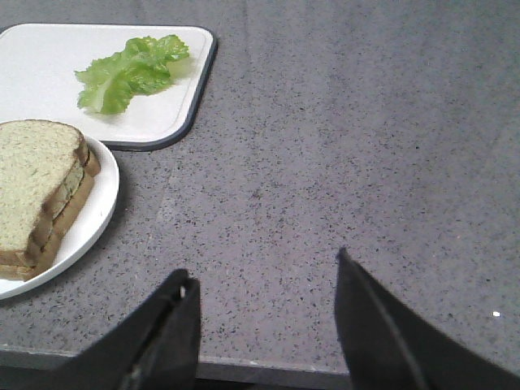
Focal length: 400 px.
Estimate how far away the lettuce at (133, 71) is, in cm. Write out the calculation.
Actual size ~ 14.0 cm
Edges: (78, 101), (184, 44)
Size in pixels = sqrt((184 - 78)**2 + (101 - 44)**2) = 120 px
Distance from the camera = focal length * actual size / size in pixels = 400 * 14.0 / 120 = 46.7 cm
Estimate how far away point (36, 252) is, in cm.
30.1
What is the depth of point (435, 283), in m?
0.30
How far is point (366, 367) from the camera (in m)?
0.08
